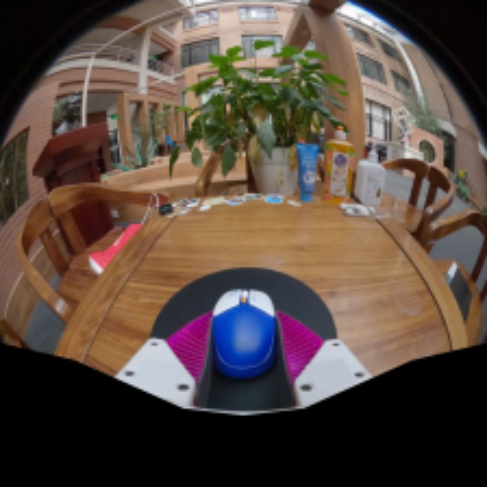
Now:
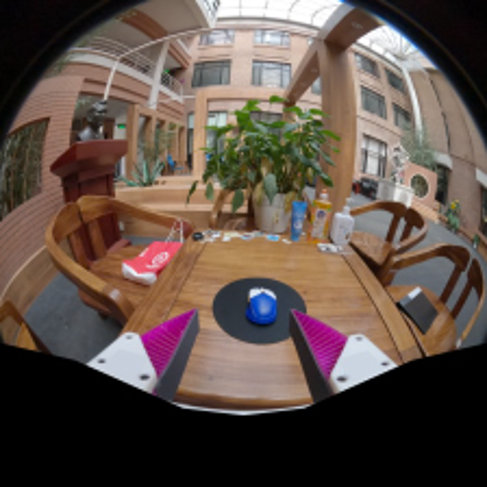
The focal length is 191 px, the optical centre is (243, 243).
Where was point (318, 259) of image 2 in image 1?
[345, 228]
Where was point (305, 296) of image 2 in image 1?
[332, 303]
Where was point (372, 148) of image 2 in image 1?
[377, 113]
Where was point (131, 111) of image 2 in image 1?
[120, 100]
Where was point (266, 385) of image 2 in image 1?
out of view
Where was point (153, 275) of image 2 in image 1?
hidden
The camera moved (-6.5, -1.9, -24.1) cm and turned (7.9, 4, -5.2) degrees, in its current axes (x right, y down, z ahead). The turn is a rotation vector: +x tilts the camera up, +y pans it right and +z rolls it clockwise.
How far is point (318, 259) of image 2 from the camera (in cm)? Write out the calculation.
Match in image 1: (345, 228)
Lens distortion: too large to triangulate
Depth by eye ≈ 63.2 cm
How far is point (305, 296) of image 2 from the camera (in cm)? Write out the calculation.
Match in image 1: (332, 303)
Lens distortion: too large to triangulate
Depth by eye ≈ 45.5 cm
